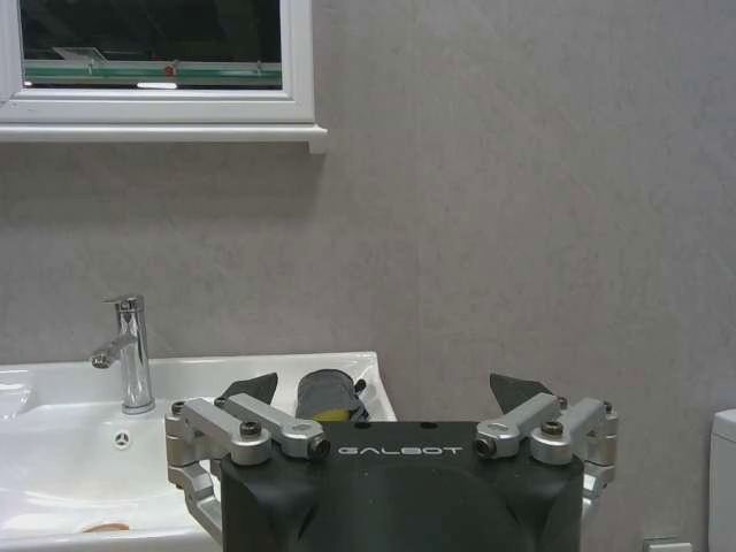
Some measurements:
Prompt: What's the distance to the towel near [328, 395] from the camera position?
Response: 65.8 cm.

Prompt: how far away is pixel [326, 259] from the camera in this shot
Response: 82.1 cm.

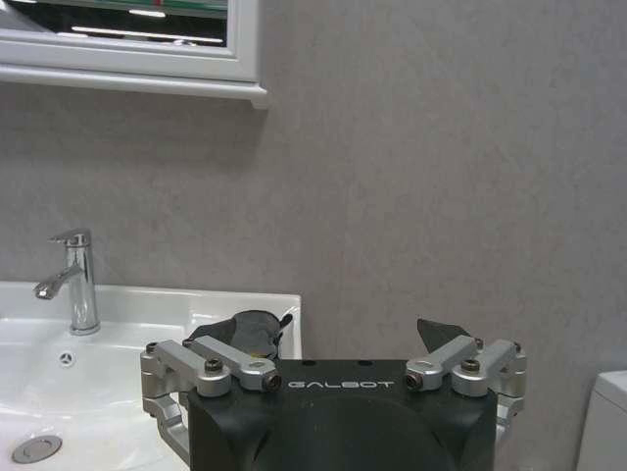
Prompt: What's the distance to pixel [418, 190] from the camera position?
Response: 77.5 cm.

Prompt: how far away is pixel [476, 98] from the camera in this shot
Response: 74.9 cm.

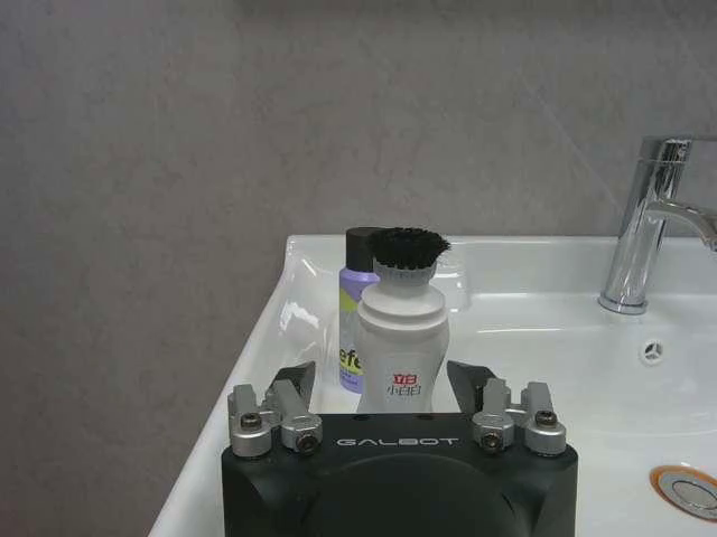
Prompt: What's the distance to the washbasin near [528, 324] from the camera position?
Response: 47.4 cm.

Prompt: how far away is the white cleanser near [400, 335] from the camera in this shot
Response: 17.7 cm.

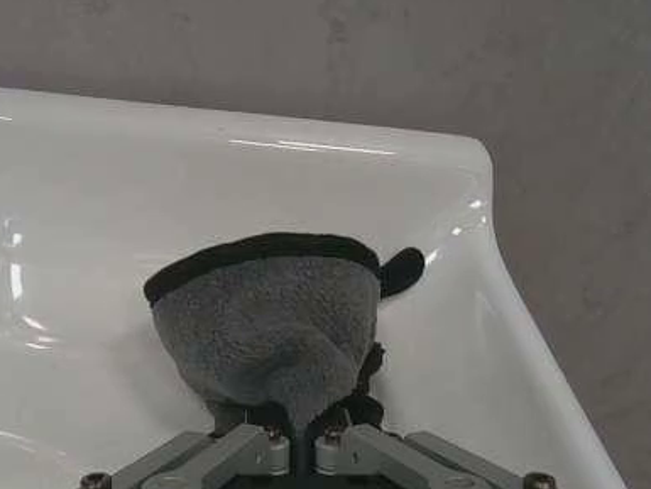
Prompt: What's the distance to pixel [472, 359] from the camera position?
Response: 26.4 cm.

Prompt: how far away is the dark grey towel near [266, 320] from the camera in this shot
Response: 19.1 cm.

